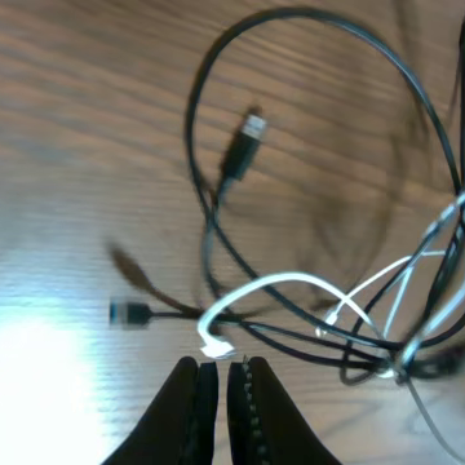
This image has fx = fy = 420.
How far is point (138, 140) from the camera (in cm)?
23.8
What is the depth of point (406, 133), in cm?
31.7
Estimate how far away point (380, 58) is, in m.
0.29
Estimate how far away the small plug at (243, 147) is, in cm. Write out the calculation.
True size ~ 4.5 cm
Opposite edges: (228, 178), (260, 114)
Apparent size = sqrt((260 - 228)**2 + (178 - 114)**2) = 72 px
Depth = focal length * true size / apparent size = 420 * 4.5 / 72 = 26.2 cm
